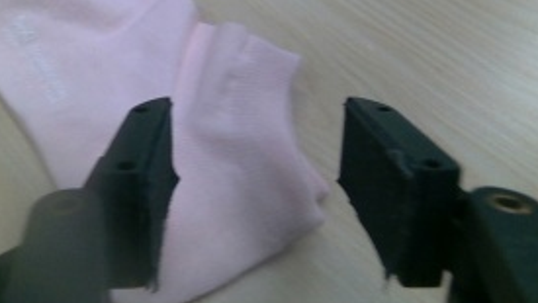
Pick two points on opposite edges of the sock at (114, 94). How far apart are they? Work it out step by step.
Actual span ≈ 8.4 cm
Endpoints: (34, 142), (229, 26)
Apparent span = √((229 - 34)² + (142 - 26)²) = 227 px
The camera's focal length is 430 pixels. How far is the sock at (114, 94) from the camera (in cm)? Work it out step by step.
Distance from the camera = focal length × actual span / apparent span = 430 × 8.4 / 227 = 15.9 cm
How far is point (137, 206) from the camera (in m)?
0.069
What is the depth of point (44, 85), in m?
0.159
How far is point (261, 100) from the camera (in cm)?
15.2
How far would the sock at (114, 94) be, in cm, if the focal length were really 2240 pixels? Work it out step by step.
Distance from the camera = focal length × actual span / apparent span = 2240 × 8.4 / 227 = 82.9 cm
